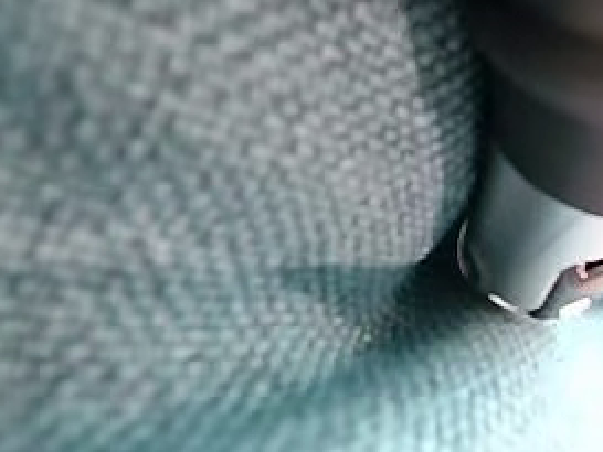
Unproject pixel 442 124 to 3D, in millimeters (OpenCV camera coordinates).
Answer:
(14, -10, 67)

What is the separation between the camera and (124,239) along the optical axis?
0.224 ft

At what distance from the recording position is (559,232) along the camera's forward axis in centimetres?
6.8

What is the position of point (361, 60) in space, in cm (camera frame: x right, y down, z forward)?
(0.6, -1.7, 6.6)

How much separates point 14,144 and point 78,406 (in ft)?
0.08

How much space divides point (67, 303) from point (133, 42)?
0.03 m

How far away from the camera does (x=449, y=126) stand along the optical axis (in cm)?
6.6

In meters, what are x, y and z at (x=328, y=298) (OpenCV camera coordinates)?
(0.003, 0.008, 0.074)

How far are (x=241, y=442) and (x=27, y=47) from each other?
43 mm

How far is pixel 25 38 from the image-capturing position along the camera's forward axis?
0.06 m

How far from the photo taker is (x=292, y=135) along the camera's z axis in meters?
0.07

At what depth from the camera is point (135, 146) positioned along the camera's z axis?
2.55 inches

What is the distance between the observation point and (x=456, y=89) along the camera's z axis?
0.217 ft

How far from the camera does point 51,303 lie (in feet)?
0.22

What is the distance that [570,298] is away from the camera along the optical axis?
0.08m
